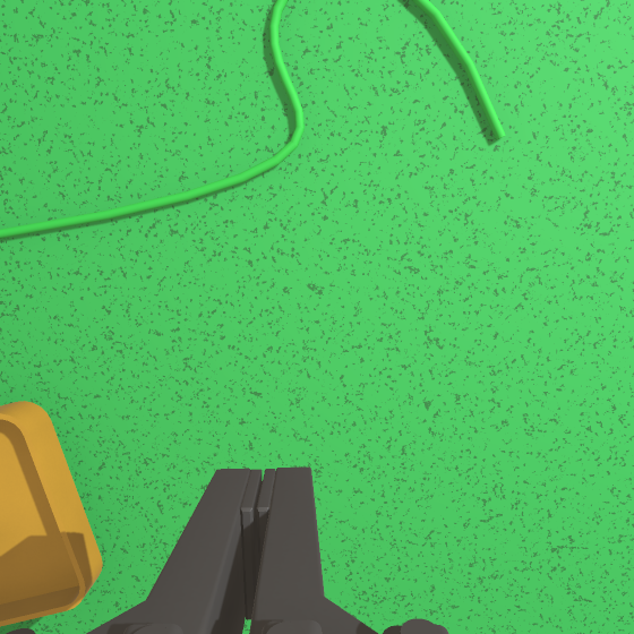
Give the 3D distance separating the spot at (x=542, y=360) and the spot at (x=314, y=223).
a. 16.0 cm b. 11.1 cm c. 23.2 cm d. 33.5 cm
b

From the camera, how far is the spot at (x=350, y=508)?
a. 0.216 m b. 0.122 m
a

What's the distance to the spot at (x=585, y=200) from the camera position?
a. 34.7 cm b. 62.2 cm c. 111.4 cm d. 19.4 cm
d

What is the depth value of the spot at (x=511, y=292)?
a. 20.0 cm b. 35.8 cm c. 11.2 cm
a

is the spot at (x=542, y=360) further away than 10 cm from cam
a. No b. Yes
b

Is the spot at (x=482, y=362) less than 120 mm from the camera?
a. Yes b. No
b

